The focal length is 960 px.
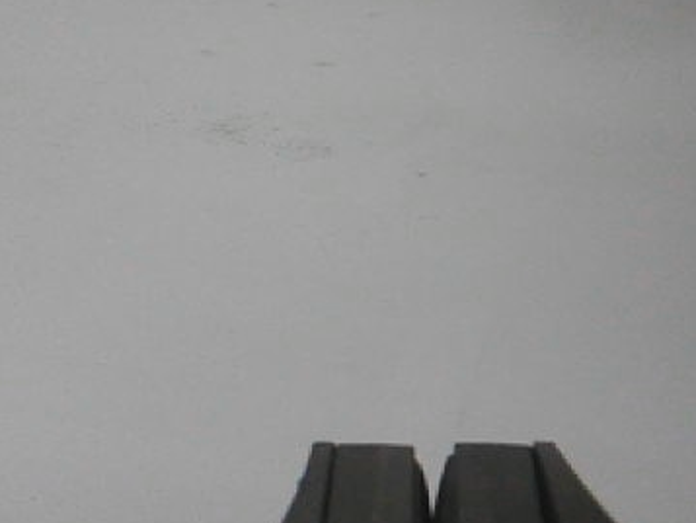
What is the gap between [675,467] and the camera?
129.8cm

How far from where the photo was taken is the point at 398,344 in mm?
1562

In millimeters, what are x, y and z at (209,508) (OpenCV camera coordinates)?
(-179, 323, 1292)

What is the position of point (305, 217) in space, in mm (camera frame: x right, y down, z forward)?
(-84, -88, 1935)

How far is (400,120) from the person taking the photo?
232.4cm

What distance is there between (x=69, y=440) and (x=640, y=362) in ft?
2.827

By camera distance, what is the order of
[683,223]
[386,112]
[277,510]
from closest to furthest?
[277,510] → [683,223] → [386,112]

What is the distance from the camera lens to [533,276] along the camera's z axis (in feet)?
5.619

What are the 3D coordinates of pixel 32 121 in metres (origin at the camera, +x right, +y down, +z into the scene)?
(-0.749, -0.335, 2.400)

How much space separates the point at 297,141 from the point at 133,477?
1070mm

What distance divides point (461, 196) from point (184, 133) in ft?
2.336

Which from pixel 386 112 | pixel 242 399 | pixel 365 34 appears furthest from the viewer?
pixel 365 34

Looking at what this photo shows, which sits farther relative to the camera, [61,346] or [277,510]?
[61,346]

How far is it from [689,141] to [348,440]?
128.9cm

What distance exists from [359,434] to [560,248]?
64.8 centimetres

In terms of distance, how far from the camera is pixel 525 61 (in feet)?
8.607

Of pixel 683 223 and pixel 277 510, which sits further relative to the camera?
pixel 683 223

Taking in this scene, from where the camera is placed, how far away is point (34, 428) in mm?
1447

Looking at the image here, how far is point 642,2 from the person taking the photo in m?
3.020

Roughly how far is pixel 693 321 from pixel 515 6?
172.5 cm

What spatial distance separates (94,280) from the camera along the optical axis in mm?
1778

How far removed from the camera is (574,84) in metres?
2.477

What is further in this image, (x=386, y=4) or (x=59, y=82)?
(x=386, y=4)
